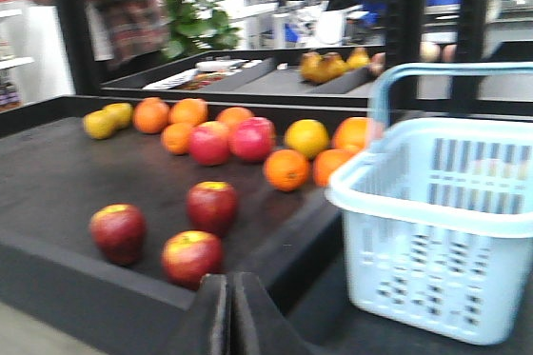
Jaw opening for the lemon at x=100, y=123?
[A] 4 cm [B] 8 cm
B
